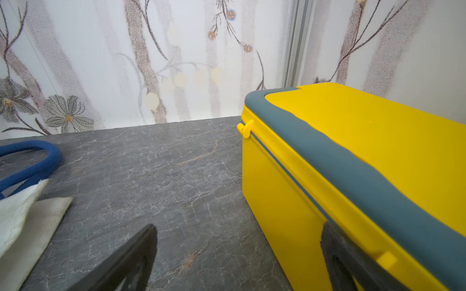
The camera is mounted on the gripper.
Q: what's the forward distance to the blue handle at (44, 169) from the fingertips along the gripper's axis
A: About 17.7 cm
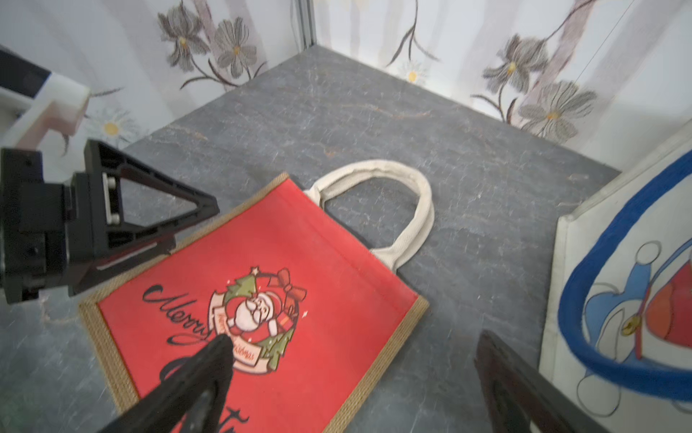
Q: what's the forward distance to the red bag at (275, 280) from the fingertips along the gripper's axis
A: About 16.4 cm
